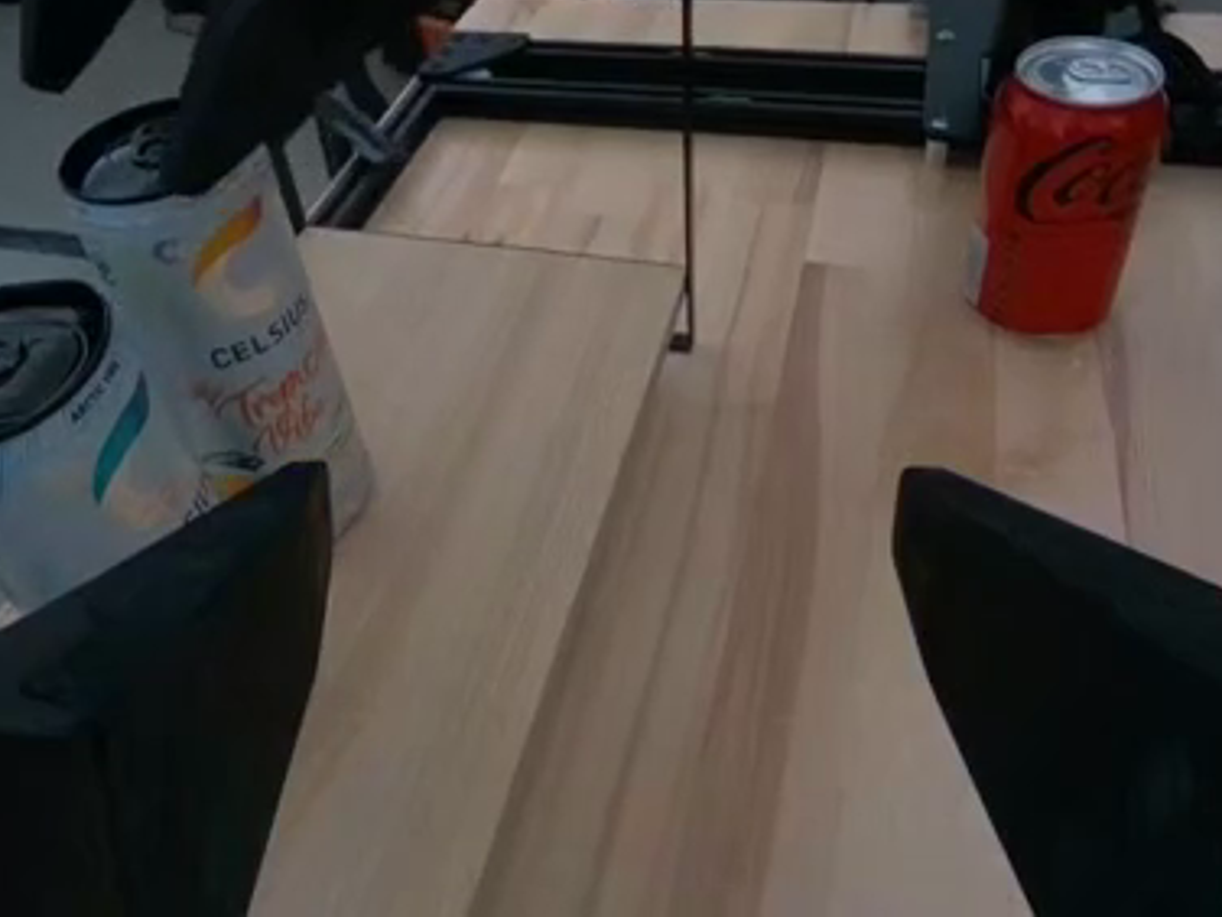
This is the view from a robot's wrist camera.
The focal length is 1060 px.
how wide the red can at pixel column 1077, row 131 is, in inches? 2.5 in.
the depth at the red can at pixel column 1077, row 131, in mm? 407 mm.
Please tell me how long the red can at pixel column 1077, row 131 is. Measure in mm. 131 mm.
